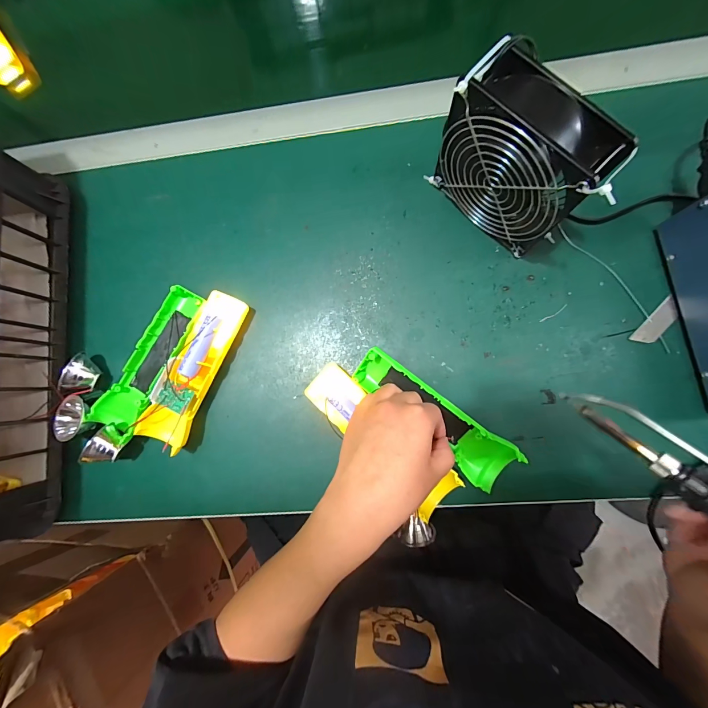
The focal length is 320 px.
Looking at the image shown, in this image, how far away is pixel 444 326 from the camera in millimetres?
322

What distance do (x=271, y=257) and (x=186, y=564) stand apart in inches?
23.81

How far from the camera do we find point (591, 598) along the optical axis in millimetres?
883

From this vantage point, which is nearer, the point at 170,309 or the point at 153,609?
the point at 170,309

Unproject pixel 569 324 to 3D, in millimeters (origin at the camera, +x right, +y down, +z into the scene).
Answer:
(209, -29, 310)

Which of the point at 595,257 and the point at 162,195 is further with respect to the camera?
the point at 162,195

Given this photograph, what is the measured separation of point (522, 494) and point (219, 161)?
1.526 ft

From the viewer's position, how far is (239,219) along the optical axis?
35.5cm

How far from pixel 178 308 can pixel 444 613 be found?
1.235 feet

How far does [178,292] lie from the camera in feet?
1.11

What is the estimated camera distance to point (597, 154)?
220 millimetres

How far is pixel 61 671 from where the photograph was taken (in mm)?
357

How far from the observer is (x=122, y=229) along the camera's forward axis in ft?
1.20

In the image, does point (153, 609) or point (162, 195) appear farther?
point (153, 609)

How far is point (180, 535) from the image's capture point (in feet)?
2.09

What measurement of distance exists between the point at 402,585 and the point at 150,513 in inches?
10.39

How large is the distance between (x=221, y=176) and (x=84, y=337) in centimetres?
23.7

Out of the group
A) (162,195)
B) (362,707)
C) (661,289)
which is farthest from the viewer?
(162,195)

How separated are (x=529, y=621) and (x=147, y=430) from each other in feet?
1.21

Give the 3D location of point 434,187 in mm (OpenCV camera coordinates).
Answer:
(83, -173, 332)

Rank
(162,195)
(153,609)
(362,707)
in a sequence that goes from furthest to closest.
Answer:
(153,609) > (162,195) > (362,707)

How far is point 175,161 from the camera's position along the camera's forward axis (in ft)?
1.20

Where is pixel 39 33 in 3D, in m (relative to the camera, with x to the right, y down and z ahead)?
(-0.643, -0.654, 0.651)
